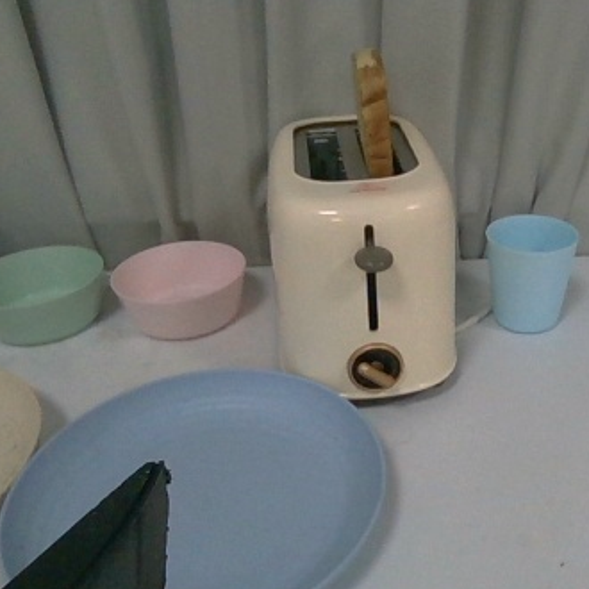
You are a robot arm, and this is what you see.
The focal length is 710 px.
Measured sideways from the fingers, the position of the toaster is 14mm left.
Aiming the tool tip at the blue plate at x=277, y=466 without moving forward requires 72mm left and 261mm down.
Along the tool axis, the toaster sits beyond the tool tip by 333mm.
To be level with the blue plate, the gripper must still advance 282mm.
